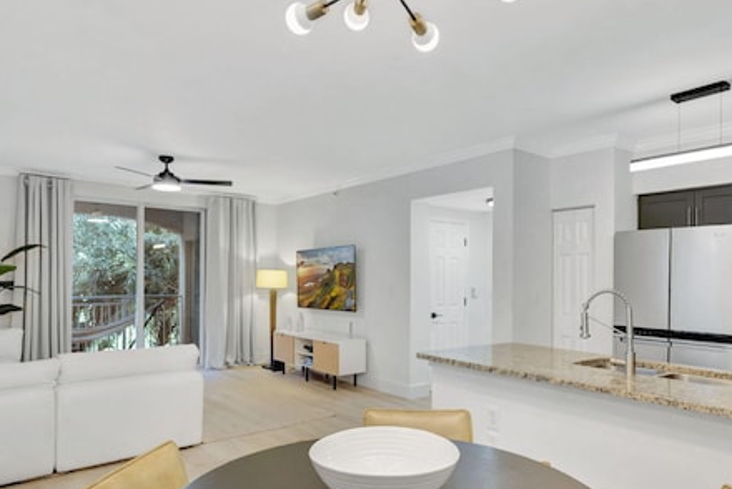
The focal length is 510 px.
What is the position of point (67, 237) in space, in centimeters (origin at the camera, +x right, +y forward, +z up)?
(-367, 646, 8)

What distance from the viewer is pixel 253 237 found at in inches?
308

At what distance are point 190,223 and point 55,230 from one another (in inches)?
69.0

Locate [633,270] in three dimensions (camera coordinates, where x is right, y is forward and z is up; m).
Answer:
(2.24, 4.15, -0.22)

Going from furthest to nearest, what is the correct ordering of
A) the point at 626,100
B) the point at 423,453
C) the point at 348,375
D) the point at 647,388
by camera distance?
the point at 348,375
the point at 626,100
the point at 647,388
the point at 423,453

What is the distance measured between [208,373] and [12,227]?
293cm

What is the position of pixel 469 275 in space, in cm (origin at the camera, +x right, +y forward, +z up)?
(138, 662, -41)

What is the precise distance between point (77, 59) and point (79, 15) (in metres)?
0.57

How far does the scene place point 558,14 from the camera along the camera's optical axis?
2424mm

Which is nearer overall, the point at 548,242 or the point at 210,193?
the point at 548,242

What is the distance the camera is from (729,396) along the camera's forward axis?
185 centimetres

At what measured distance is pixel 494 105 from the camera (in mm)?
3675

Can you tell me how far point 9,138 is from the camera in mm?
4898

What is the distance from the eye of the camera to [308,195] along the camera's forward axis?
7.38 m

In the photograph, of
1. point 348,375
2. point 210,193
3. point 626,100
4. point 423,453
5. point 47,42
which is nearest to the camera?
point 423,453

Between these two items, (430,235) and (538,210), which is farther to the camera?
(430,235)

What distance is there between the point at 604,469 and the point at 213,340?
6.13m

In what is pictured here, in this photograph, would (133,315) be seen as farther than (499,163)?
Yes

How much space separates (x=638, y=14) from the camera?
2.40 m

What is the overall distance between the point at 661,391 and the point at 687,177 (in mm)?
3046

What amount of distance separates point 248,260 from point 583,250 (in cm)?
494

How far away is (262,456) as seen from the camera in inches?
61.4

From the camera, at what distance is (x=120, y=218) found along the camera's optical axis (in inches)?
280
